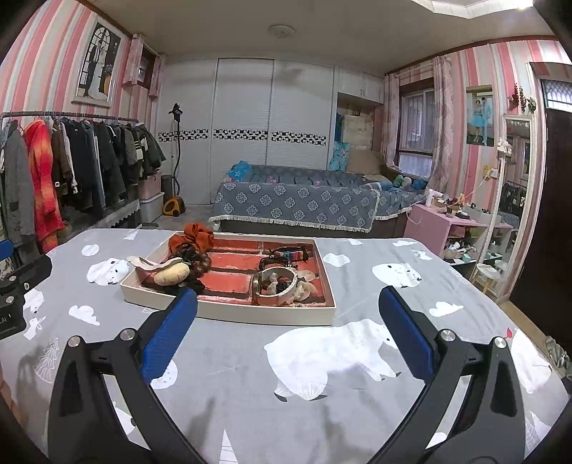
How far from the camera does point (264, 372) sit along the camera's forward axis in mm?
208

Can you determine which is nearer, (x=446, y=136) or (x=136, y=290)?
(x=136, y=290)

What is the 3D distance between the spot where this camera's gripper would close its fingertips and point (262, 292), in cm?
23.1

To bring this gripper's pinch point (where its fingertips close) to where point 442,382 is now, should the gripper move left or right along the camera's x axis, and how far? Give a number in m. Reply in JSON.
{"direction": "right", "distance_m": 0.045}

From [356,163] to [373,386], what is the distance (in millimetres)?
3801

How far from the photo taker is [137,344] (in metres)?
0.056

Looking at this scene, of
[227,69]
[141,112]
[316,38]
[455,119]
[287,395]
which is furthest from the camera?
[227,69]

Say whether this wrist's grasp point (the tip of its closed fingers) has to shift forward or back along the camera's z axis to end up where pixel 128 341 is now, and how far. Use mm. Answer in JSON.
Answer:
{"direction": "back", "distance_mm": 75}

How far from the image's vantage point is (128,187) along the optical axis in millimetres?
2040

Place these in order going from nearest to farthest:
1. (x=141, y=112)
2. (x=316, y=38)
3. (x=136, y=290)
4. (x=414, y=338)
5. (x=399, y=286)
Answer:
(x=414, y=338) → (x=136, y=290) → (x=399, y=286) → (x=316, y=38) → (x=141, y=112)

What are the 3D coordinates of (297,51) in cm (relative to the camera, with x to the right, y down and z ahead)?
(19.7, -286.7, 276.7)

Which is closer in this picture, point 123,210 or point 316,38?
point 123,210

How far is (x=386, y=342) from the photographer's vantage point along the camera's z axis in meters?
0.245

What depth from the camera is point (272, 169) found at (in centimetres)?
327.7

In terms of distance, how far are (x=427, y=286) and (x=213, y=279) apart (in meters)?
0.414

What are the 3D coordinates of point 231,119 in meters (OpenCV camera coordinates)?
(-0.868, -1.727, 3.181)

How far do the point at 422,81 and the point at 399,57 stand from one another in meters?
0.549

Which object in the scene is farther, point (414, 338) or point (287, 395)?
point (287, 395)

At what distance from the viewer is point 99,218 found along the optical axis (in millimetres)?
1347

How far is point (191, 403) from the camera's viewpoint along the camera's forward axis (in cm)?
15.3

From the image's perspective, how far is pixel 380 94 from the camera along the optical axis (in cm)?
322.8

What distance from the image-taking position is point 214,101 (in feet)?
9.932

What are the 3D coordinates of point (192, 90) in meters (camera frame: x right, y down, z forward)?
(-1.526, -2.260, 2.893)

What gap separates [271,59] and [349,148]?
6.755 feet

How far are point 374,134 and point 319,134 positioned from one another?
1.067m

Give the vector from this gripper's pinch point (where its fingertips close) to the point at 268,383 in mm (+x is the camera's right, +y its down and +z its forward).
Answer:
(-20, 132, 64)

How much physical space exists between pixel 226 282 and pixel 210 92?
3.633 metres
